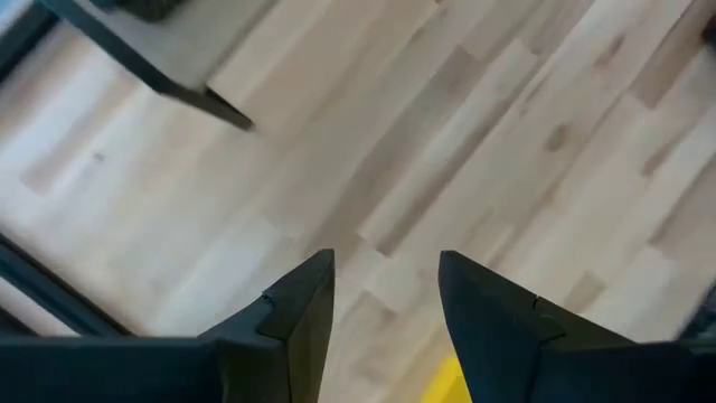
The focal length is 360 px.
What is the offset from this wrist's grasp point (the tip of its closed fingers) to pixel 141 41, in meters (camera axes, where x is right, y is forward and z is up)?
(-0.147, 0.115, 0.121)

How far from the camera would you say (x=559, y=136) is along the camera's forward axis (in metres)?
0.411

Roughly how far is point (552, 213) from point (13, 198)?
562 millimetres

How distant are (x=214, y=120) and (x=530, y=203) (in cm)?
35.6

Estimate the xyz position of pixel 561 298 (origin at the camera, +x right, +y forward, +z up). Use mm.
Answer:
(228, 410, -106)

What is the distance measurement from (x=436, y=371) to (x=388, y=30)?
37.5 centimetres

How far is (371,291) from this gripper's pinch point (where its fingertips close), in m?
0.288

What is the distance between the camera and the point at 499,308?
70mm

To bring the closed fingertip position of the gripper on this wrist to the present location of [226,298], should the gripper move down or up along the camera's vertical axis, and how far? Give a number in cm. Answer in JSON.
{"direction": "down", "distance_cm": 7.7}

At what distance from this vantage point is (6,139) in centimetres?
35.2

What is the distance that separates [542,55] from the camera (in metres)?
0.410

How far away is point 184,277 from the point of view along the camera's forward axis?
14.51 inches

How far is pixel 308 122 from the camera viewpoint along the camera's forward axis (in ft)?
1.259

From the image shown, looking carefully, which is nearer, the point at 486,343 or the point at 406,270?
the point at 486,343

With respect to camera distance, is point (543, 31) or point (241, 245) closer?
point (241, 245)

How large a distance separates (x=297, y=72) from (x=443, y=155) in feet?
0.593

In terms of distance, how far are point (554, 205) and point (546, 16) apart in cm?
21.7

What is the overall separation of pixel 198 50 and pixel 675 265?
1.774 ft

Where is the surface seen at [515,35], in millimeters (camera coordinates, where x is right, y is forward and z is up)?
(175, 407, 192)

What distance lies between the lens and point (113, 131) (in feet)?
1.192

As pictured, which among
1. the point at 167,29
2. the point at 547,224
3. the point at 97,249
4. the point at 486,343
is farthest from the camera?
the point at 547,224

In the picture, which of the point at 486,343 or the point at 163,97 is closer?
the point at 486,343

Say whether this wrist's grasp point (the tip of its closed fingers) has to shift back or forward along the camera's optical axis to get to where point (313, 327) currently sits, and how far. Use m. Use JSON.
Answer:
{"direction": "back", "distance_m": 0.036}

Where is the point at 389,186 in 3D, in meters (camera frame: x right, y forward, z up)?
(0.031, 0.392, 0.020)

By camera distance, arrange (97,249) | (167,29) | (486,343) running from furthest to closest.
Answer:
(97,249)
(167,29)
(486,343)

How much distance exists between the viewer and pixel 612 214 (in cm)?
41.7

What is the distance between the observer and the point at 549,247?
40.9 centimetres
